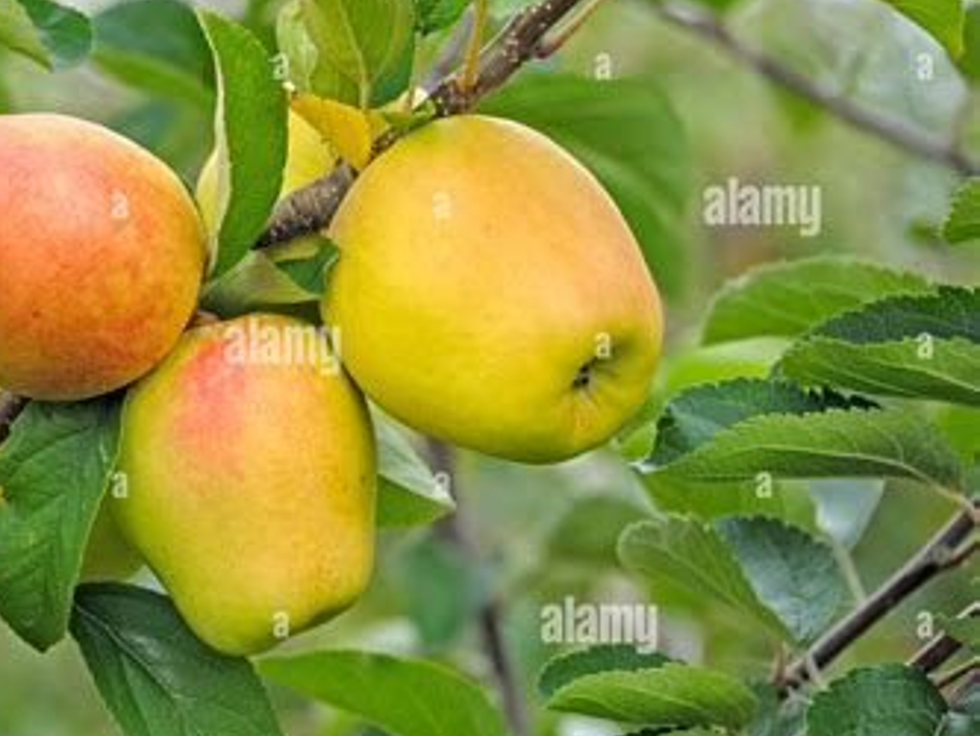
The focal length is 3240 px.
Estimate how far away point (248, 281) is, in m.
0.759
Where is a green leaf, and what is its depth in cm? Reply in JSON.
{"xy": [796, 437], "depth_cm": 74.8}
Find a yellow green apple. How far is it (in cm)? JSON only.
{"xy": [492, 292], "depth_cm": 71.0}
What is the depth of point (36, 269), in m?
0.714
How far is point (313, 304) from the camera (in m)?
0.755
